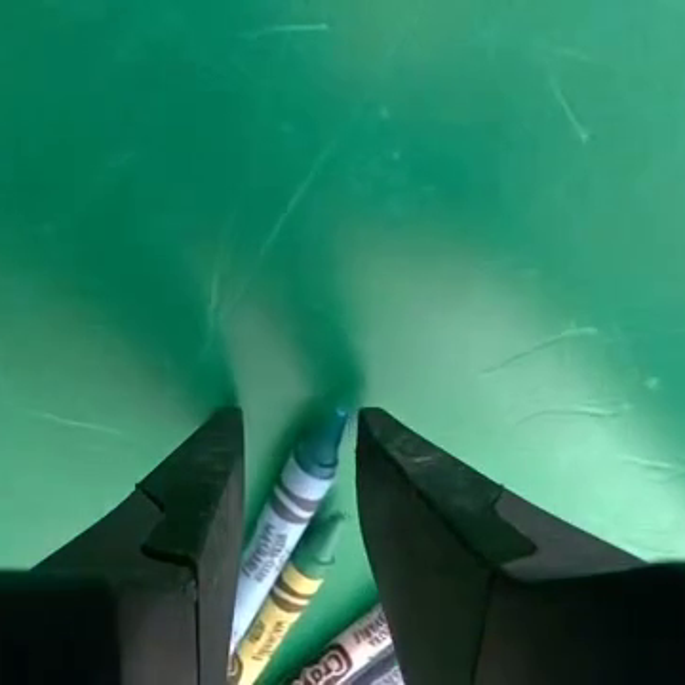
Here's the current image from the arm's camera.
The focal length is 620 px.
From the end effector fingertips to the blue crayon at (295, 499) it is 1.2 cm.
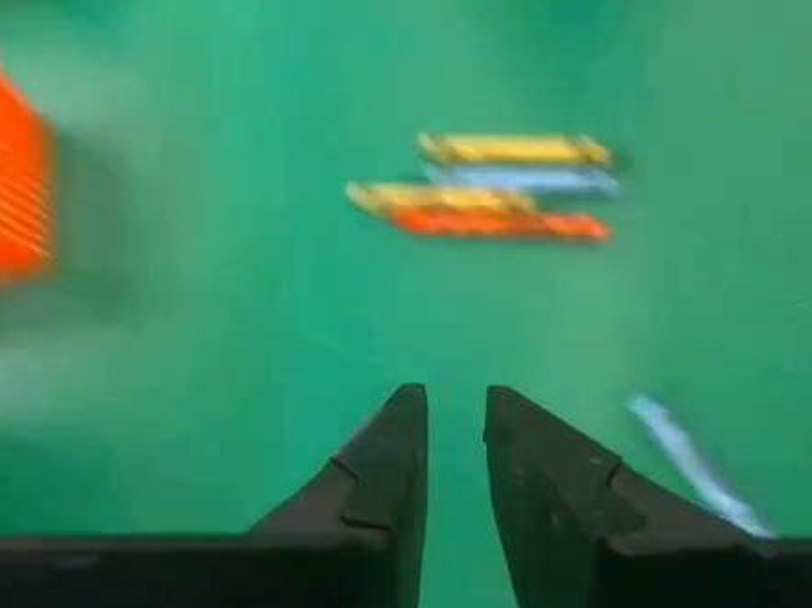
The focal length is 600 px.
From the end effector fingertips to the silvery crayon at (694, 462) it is 16.8 cm.
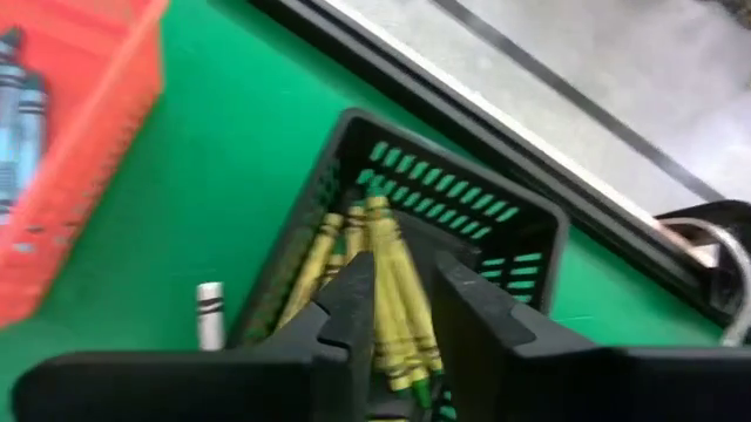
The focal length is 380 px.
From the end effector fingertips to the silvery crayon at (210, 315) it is 10.8 cm.
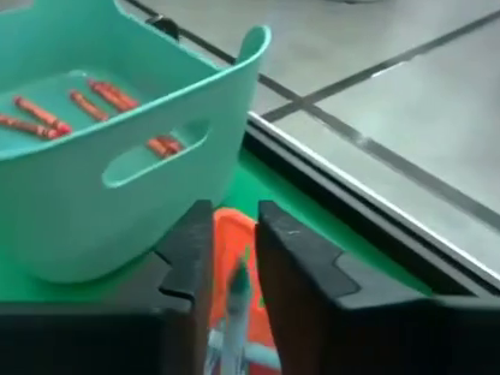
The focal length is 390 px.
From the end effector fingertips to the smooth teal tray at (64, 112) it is 29.8 cm.
